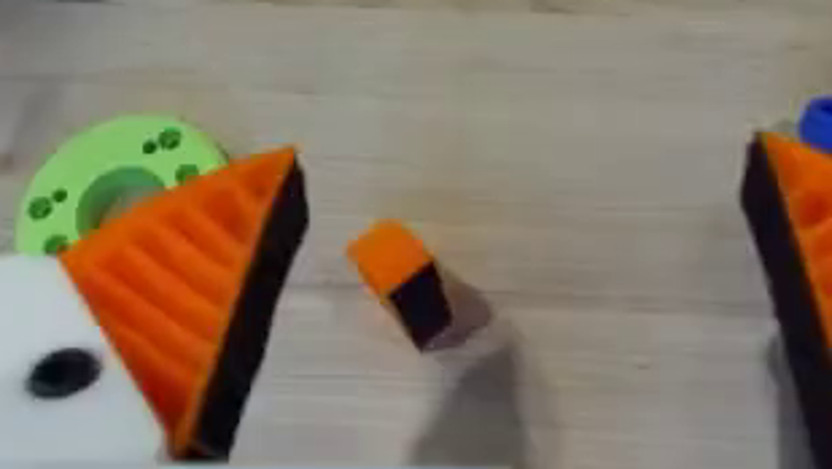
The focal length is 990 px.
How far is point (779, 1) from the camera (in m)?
0.455
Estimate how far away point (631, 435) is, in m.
0.374
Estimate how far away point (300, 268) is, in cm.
40.7
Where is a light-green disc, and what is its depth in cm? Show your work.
Pixel: (138, 152)
Opposite edges: (16, 221), (193, 128)
Size in the image = √((193 - 16)² + (221 - 128)²) = 200 px
Physical size ≈ 7.9 cm
Distance from the camera = focal length · physical size / size in the image = 990 · 7.9 / 200 = 39.1 cm
